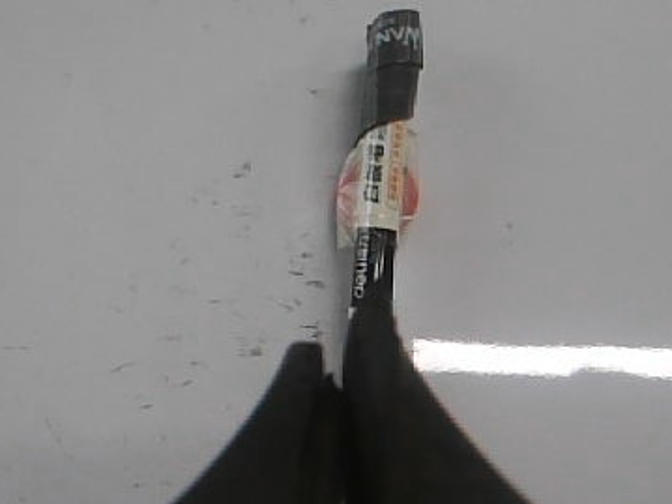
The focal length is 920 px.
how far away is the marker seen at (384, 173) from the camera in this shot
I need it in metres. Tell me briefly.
Somewhere near 0.316 m.

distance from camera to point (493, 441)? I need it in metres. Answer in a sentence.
That's 0.329 m.

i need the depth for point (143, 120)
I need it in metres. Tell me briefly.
Around 0.346 m.

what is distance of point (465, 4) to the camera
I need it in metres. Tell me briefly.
Looks like 0.353 m.

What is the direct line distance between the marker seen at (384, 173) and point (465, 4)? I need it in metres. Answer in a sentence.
It comes to 0.085 m.

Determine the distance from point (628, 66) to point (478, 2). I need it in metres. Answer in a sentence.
It's about 0.063 m.

